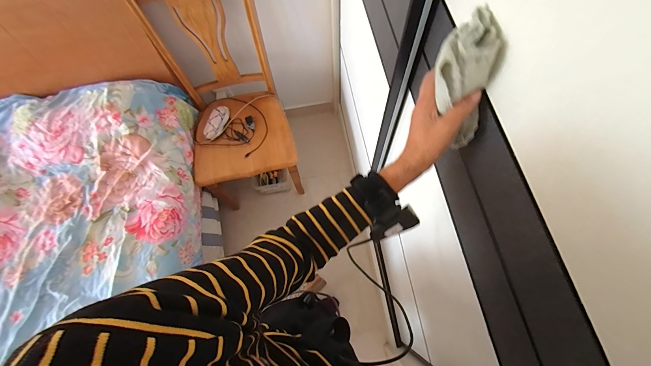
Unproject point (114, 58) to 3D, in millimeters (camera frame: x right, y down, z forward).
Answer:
(-839, -497, 1108)

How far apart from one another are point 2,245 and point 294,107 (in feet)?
4.34

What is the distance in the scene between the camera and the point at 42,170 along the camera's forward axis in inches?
41.42

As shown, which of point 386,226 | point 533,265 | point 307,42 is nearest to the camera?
point 533,265

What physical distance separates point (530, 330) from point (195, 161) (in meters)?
1.18

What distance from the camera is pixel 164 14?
3.258 feet

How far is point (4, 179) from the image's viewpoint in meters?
1.03

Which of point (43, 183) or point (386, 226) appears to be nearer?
point (386, 226)

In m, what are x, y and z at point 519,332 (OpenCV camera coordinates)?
(0.252, 0.195, 0.363)

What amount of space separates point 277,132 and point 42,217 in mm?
885

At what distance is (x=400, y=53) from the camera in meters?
0.51

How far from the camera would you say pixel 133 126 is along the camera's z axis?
3.520ft

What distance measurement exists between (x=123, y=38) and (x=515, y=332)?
1423 millimetres

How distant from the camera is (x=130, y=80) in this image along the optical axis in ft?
3.83

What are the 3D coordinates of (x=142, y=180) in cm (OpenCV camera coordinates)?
(-69.2, -1.0, 105.1)

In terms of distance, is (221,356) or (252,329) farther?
(252,329)

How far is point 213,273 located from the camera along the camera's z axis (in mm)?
245

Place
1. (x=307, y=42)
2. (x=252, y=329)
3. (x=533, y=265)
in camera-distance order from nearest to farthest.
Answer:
1. (x=252, y=329)
2. (x=533, y=265)
3. (x=307, y=42)

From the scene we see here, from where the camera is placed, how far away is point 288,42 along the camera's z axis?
4.443ft

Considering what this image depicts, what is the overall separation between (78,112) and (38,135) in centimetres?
15.2

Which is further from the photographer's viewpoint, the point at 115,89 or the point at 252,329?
the point at 115,89

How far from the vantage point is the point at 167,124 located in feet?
3.75

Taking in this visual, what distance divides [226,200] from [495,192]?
134.0 centimetres
